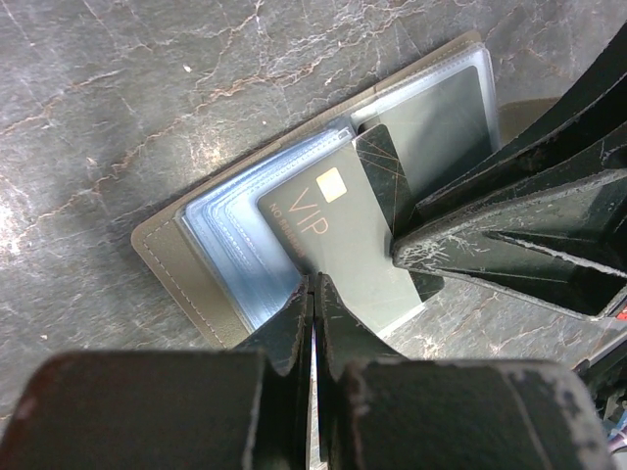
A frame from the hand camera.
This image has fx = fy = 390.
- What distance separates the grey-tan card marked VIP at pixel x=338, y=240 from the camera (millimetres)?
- 149 mm
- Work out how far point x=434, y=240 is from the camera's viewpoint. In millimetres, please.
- 144 mm
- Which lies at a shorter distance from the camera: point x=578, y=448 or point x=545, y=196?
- point x=578, y=448
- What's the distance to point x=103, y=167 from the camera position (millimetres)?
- 111 mm
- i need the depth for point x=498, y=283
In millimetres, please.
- 150 mm
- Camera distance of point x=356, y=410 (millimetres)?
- 31 mm
